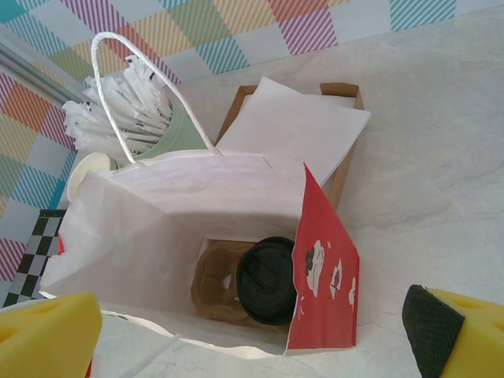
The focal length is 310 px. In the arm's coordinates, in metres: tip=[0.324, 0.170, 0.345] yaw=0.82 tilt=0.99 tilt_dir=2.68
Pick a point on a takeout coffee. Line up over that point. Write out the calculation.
Takeout coffee: pixel (268, 279)
Spot straight below the gripper: (367, 334)
Gap right in the picture ~ -0.075 m
Gap up in the picture ~ 0.050 m
Picture right, in the arm's axes = (cos(yaw), sin(yaw)) = (cos(0.82), sin(0.82)) = (0.682, 0.731)
Picture up, in the arm's axes = (-sin(yaw), cos(yaw)) = (-0.731, 0.682)
Move = gap right * picture right + gap up * picture up = -0.075 * (0.682, 0.731) + 0.050 * (-0.731, 0.682) = (-0.088, -0.021) m
Goal = tip + move = (0.324, 0.170) + (-0.088, -0.021) = (0.236, 0.149) m
Distance to move = sqrt((-0.088)**2 + (-0.021)**2) = 0.090 m
Lined up to begin with (within 0.02 m)? 0.090 >= 0.02, so no
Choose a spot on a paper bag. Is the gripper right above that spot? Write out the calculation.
Paper bag: pixel (157, 213)
Spot straight below the gripper: (367, 334)
Gap right in the picture ~ -0.196 m
Gap up in the picture ~ 0.131 m
Picture right, in the arm's axes = (cos(yaw), sin(yaw)) = (cos(0.82), sin(0.82)) = (0.682, 0.731)
Picture up, in the arm's axes = (-sin(yaw), cos(yaw)) = (-0.731, 0.682)
Move = gap right * picture right + gap up * picture up = -0.196 * (0.682, 0.731) + 0.131 * (-0.731, 0.682) = (-0.229, -0.054) m
Goal = tip + move = (0.324, 0.170) + (-0.229, -0.054) = (0.095, 0.116) m
Distance to move = sqrt((-0.229)**2 + (-0.054)**2) = 0.235 m
Lined up (within 0.02 m)? 0.235 >= 0.02, so no
